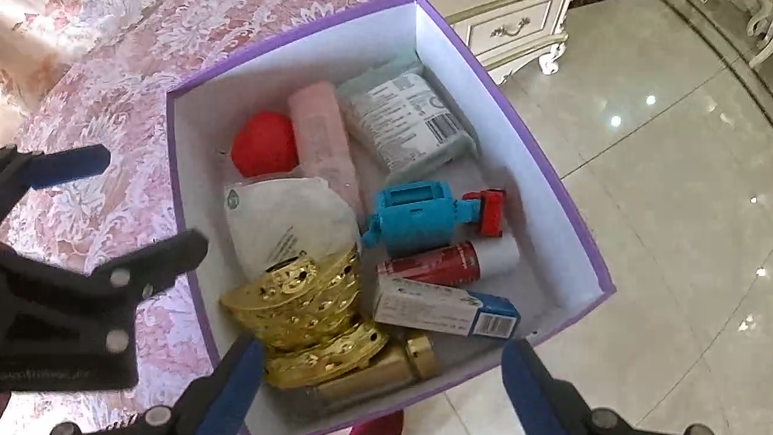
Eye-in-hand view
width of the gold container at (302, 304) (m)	0.060
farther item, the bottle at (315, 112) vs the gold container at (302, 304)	bottle
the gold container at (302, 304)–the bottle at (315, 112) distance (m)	0.176
